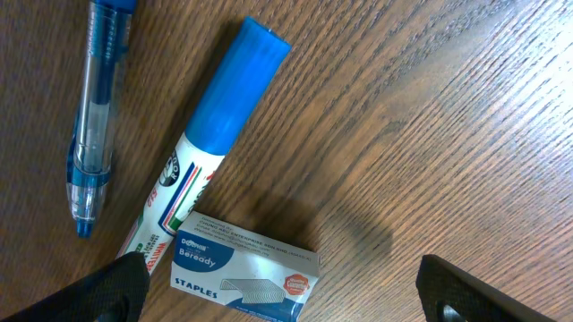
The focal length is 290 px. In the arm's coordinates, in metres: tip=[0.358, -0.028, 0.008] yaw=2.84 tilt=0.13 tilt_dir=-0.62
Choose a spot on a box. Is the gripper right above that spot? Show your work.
Box: at (235, 267)
Spot straight below the gripper: (286, 252)
Error right in the image ~ -0.017 m
Error up in the image ~ -0.006 m
Image right, in the arm's axes = (cos(yaw), sin(yaw)) = (cos(2.84), sin(2.84)) = (-0.955, 0.297)
Image up, in the arm's axes = (-sin(yaw), cos(yaw)) = (-0.297, -0.955)
Move = error right * image right + error up * image up = -0.017 * (-0.955, 0.297) + (-0.006) * (-0.297, -0.955) = (0.018, 0.001) m
Goal = tip + move = (0.358, -0.028) + (0.018, 0.001) = (0.376, -0.027) m
Length of the move = sqrt(0.018**2 + 0.001**2) = 0.018 m
Lined up (within 0.02 m)? 0.018 < 0.02, so yes
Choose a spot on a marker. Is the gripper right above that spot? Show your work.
Marker: at (255, 55)
Spot straight below the gripper: (286, 252)
Error right in the image ~ -0.008 m
Error up in the image ~ 0.065 m
Image right, in the arm's axes = (cos(yaw), sin(yaw)) = (cos(2.84), sin(2.84)) = (-0.955, 0.297)
Image up, in the arm's axes = (-sin(yaw), cos(yaw)) = (-0.297, -0.955)
Move = error right * image right + error up * image up = -0.008 * (-0.955, 0.297) + 0.065 * (-0.297, -0.955) = (-0.012, -0.064) m
Goal = tip + move = (0.358, -0.028) + (-0.012, -0.064) = (0.346, -0.092) m
Length of the move = sqrt((-0.012)**2 + (-0.064)**2) = 0.065 m
Lined up (within 0.02 m)? 0.065 >= 0.02, so no
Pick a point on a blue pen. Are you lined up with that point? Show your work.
Blue pen: at (88, 164)
Spot straight below the gripper: (286, 252)
Error right in the image ~ -0.071 m
Error up in the image ~ 0.028 m
Image right, in the arm's axes = (cos(yaw), sin(yaw)) = (cos(2.84), sin(2.84)) = (-0.955, 0.297)
Image up, in the arm's axes = (-sin(yaw), cos(yaw)) = (-0.297, -0.955)
Move = error right * image right + error up * image up = -0.071 * (-0.955, 0.297) + 0.028 * (-0.297, -0.955) = (0.059, -0.048) m
Goal = tip + move = (0.358, -0.028) + (0.059, -0.048) = (0.417, -0.076) m
Length of the move = sqrt(0.059**2 + (-0.048)**2) = 0.076 m
Lined up (within 0.02 m)? 0.076 >= 0.02, so no
